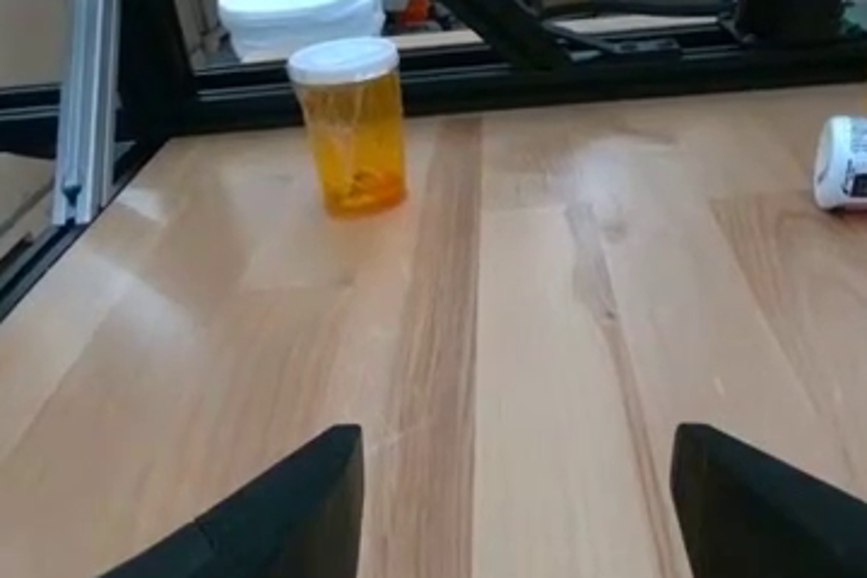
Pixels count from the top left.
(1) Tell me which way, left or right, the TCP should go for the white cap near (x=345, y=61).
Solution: Left
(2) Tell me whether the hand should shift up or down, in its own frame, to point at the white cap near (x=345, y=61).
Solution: Up
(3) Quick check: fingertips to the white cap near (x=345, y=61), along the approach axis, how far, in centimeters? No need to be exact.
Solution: Around 23 cm
